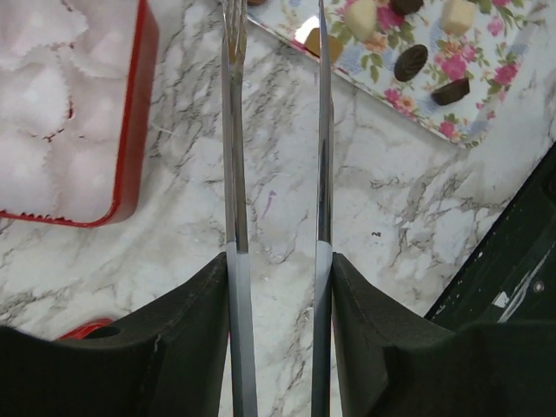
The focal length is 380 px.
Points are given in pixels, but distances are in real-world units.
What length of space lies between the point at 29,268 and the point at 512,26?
1.638 feet

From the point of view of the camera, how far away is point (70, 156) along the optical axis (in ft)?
1.03

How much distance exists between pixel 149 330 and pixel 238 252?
0.180ft

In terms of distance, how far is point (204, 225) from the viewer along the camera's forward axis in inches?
13.19

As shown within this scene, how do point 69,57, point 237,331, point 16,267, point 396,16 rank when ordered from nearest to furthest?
point 237,331, point 69,57, point 16,267, point 396,16

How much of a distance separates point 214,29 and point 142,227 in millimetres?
182

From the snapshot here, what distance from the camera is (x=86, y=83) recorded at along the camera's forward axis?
0.977 ft

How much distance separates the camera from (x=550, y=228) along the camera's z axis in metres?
0.38

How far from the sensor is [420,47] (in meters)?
0.34

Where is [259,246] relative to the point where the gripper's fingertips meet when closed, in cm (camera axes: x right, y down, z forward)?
(-1.8, 1.4, 19.2)

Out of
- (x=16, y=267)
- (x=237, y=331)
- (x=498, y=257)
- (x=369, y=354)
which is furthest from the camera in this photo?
(x=498, y=257)

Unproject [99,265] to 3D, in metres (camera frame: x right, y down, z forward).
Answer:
(-0.150, 0.048, 0.325)

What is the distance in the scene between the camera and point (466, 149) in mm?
365

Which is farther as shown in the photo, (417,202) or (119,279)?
(417,202)

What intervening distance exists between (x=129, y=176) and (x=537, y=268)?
402 mm

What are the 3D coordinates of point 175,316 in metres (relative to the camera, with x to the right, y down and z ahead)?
(-0.023, 0.024, 0.085)

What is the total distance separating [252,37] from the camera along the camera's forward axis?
336 millimetres

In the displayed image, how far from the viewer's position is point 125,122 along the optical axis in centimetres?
27.1

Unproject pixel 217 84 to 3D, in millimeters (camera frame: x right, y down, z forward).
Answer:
(-52, -108, 333)

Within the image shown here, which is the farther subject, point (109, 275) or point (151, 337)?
point (109, 275)

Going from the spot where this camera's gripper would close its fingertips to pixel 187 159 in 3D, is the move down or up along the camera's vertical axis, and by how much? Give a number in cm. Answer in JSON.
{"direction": "up", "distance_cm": 6.3}

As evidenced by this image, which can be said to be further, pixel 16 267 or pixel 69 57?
pixel 16 267

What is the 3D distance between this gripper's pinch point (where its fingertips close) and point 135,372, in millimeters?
97

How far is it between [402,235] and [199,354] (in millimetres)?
305

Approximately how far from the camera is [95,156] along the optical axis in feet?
1.04

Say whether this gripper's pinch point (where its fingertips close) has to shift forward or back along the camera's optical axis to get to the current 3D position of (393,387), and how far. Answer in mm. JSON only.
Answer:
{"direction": "back", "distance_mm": 97}

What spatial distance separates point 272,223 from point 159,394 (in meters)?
0.28
